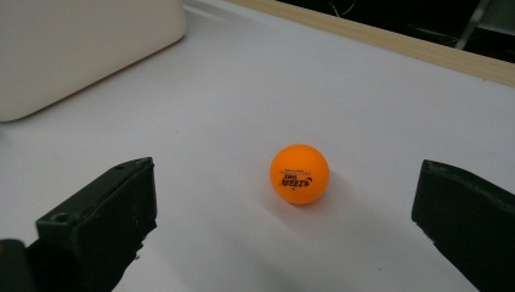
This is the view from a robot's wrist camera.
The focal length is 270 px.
breadth of the orange ball near <299, 174> - 4 centimeters.
distance from camera to the orange ball near <299, 174> - 16 centimeters.
